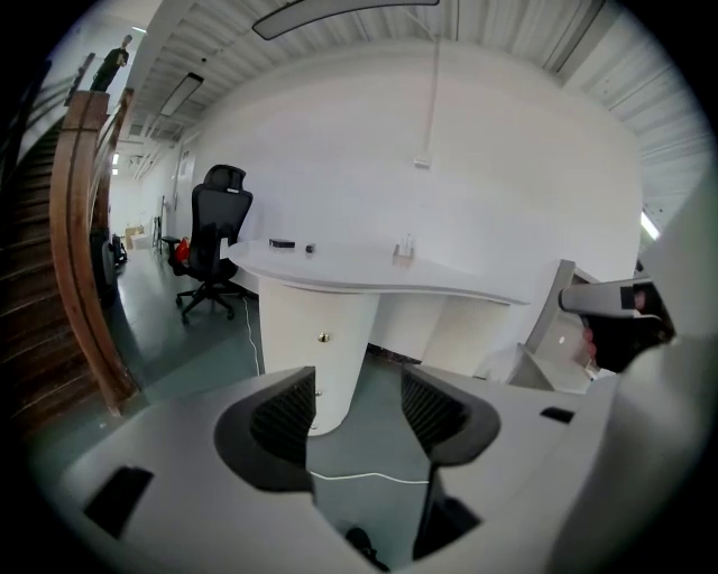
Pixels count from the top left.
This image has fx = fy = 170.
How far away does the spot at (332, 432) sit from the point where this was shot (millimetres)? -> 633
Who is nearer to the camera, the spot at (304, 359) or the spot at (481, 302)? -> spot at (304, 359)
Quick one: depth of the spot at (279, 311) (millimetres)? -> 377
